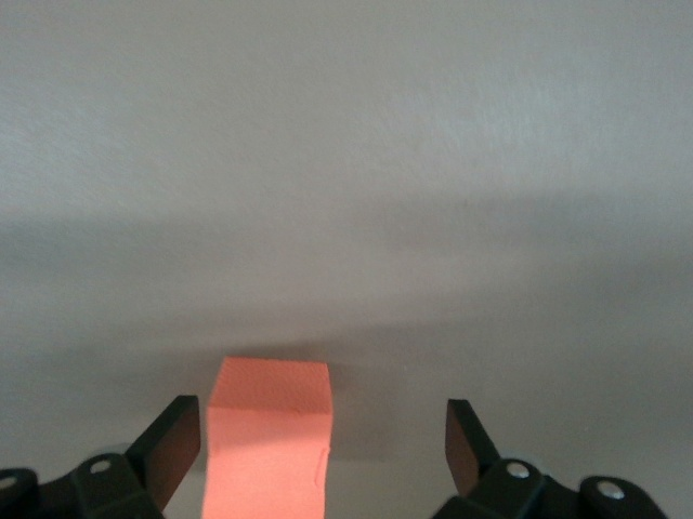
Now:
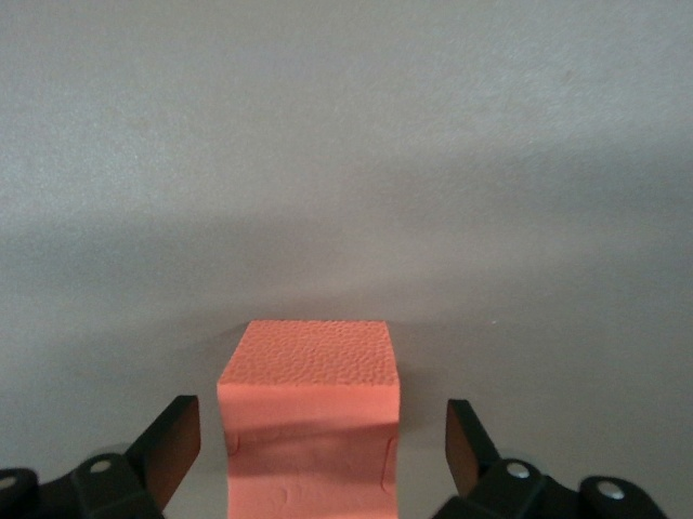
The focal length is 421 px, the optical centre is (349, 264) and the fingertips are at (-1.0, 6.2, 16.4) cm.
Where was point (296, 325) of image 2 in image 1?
[259, 362]
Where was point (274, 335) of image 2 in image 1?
[244, 369]
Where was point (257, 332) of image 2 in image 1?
[231, 366]
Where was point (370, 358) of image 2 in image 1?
[313, 392]
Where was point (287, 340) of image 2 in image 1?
[254, 373]
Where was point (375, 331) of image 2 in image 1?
[318, 370]
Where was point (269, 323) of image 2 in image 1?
[239, 360]
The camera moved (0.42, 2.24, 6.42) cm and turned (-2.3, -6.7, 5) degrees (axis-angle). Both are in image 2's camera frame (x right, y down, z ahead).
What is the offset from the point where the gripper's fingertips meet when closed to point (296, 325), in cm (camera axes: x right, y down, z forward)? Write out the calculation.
Match in image 1: (259, 362)
Lens distortion: small
With the camera's turn undone = (259, 362) rotated by (2.3, 6.7, -5) degrees = (318, 348)
Shift in y = 348 - 325 = 23 px
Pixels from centre = 348 - 264 = 84 px
Depth = (focal length × move down - pixels from centre × move ahead) / shift = (421 × 2.24 - 84 × 6.42) / 23 = (943.04 - 539.28) / 23 = 403.76 / 23 = 17.6 cm
Right of the camera = (x - centre x) × depth / focal length = (296 - 349) × 17.6 / 421 = -2.2 cm
Down from the camera = (y - centre y) × depth / focal length = (325 - 264) × 17.6 / 421 = 2.6 cm
From the fingertips = (right, down, depth) - fingertips = (-2.2, 2.6, 17.6) - (-1.0, 6.2, 16.4) = (-1.2, -3.6, 1.2) cm
Would closing now pinch that exact spot? no
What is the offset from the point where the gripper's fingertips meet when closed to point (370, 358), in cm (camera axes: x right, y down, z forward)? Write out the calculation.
Match in image 1: (313, 392)
Lens distortion: small
With the camera's turn undone = (313, 392) rotated by (2.3, 6.7, -5) degrees = (373, 374)
Shift in y = 374 - 358 = 16 px
Pixels from centre = 374 - 264 = 110 px
Depth = (focal length × move down - pixels from centre × move ahead) / shift = (421 × 2.24 - 110 × 6.42) / 16 = (943.04 - 706.2) / 16 = 236.84 / 16 = 14.8 cm
Right of the camera = (x - centre x) × depth / focal length = (370 - 349) × 14.8 / 421 = 0.7 cm
Down from the camera = (y - centre y) × depth / focal length = (358 - 264) × 14.8 / 421 = 3.3 cm
From the fingertips = (right, down, depth) - fingertips = (0.7, 3.3, 14.8) - (-1.0, 6.2, 16.4) = (1.7, -2.9, -1.6) cm
Would closing now pinch that exact spot? no
